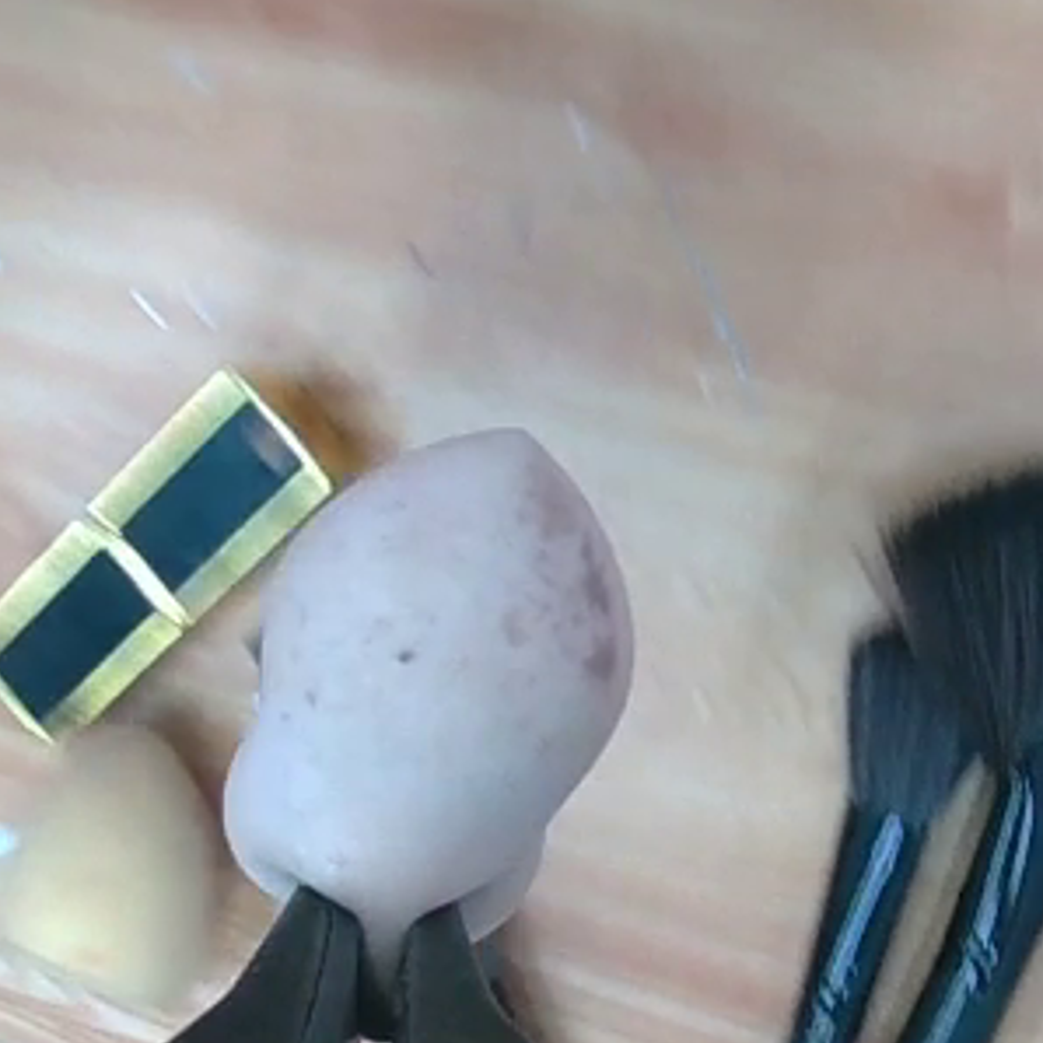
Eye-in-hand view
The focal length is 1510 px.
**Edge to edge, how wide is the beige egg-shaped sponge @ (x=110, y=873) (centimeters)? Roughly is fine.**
4 cm

